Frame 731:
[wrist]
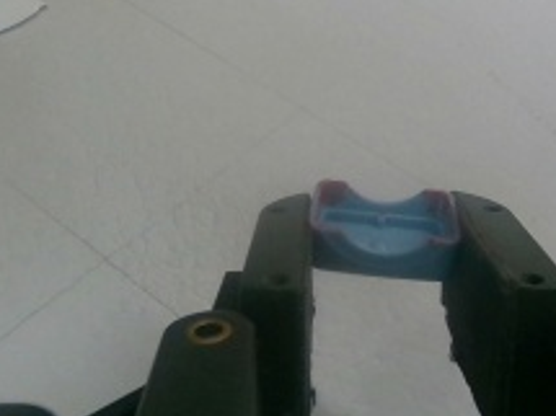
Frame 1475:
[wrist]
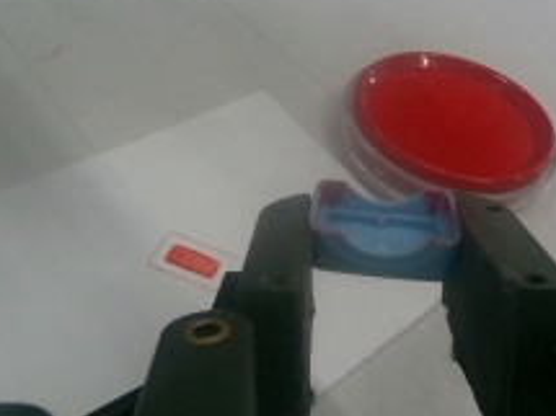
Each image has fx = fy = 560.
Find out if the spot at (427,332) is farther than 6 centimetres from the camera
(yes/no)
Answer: Yes.
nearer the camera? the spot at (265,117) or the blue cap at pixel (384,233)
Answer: The blue cap at pixel (384,233).
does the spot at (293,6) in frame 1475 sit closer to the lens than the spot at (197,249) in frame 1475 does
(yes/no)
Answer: No.
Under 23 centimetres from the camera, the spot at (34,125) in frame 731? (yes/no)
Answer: Yes.
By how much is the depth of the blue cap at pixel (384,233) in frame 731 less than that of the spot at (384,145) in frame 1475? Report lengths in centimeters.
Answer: 10.0 centimetres.
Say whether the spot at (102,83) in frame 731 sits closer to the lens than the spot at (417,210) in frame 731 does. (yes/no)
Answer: No.
